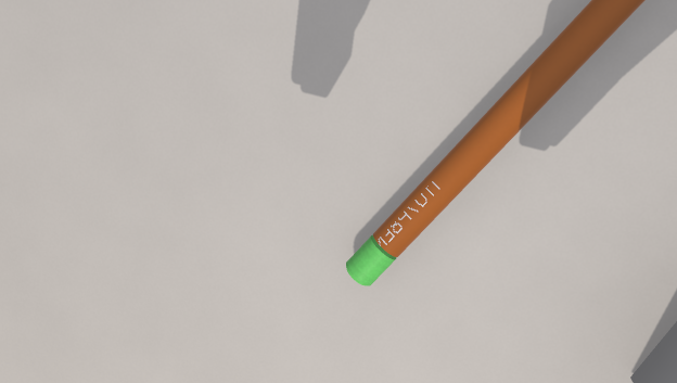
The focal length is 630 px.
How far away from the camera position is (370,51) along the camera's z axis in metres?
0.175

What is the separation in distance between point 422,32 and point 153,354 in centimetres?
13.1

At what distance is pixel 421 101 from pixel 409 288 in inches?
2.15

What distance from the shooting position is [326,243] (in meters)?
0.188

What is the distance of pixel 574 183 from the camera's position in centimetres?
17.1

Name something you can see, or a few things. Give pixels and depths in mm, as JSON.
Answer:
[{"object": "pen", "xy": [510, 114], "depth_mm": 162}]

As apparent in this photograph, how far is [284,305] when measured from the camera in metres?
0.195

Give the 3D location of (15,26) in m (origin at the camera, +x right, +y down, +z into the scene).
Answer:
(-0.095, -0.048, 0.194)

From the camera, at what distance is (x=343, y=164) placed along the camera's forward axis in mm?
183

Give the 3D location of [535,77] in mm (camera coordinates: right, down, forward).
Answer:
(50, -29, 159)

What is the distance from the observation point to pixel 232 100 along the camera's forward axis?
0.608 ft

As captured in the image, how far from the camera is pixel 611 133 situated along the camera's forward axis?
16.7 cm

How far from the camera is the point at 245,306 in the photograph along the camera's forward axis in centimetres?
19.7

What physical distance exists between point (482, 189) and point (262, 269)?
0.231 feet

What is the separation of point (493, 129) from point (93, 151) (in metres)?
0.119
